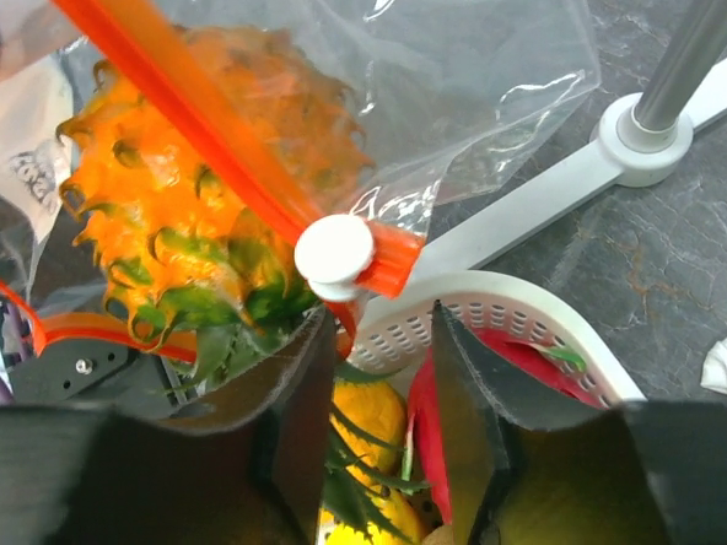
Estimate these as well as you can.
How far must you still advance to be level with the red dragon fruit? Use metres.
0.017 m
What's the sideways correction so the jaws line up with the red dragon fruit? Use metres.
Right by 0.018 m
